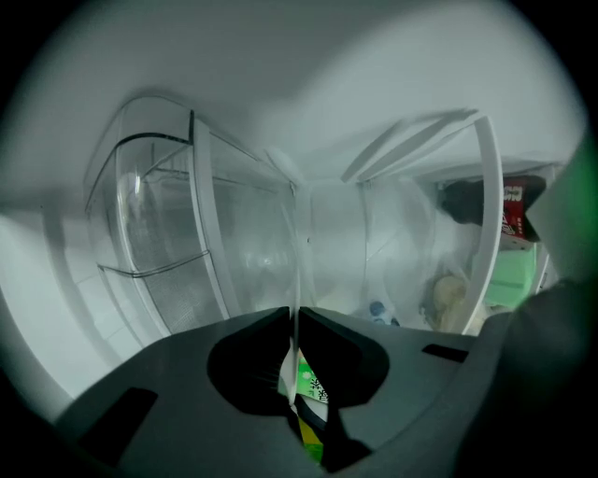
I need to know: is the spot at [313, 196] over 19 inches from the camera? Yes or no? no
Tell me the distance from the viewpoint to the spot at [422, 203]. Give it in inches. 11.0
Estimate how far from the lens the spot at [385, 151] is. Give it in inches. 5.0
Find the distance between the spot at [340, 289] and the camera. Give it in inches. 14.6
Which is closer: the spot at [335, 116], the spot at [304, 198]? spot at [335, 116]
